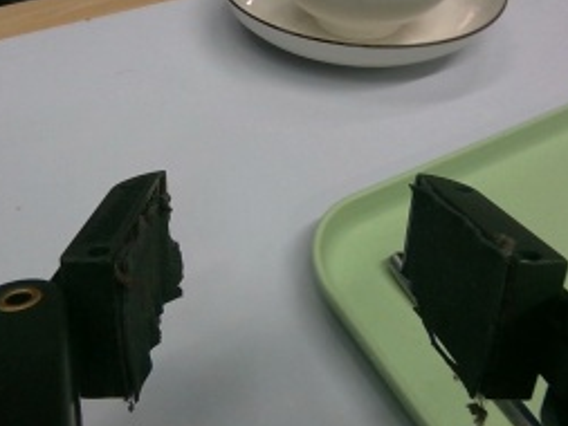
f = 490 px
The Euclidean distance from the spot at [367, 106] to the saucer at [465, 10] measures 10.1 cm.
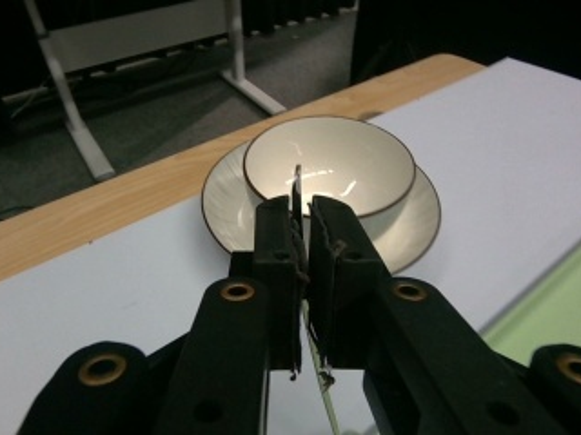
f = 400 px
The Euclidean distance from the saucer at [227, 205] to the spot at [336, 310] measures 24.5 cm.
